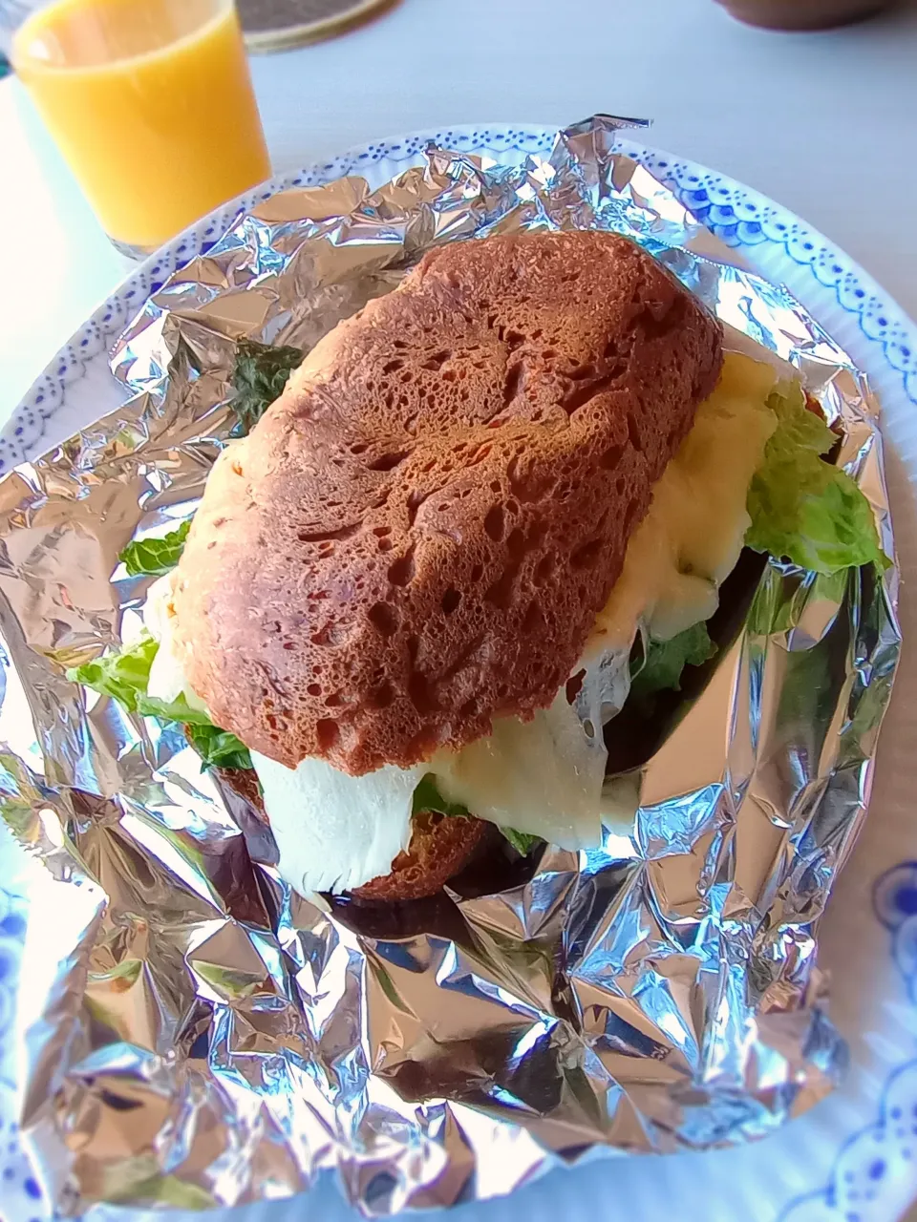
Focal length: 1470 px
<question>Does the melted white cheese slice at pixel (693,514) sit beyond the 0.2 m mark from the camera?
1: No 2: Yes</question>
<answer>2</answer>
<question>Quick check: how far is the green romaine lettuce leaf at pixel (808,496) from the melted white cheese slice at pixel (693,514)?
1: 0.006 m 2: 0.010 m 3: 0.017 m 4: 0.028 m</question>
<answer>4</answer>
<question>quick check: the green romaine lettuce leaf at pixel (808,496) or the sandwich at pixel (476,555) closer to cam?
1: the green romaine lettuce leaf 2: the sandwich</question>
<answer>2</answer>
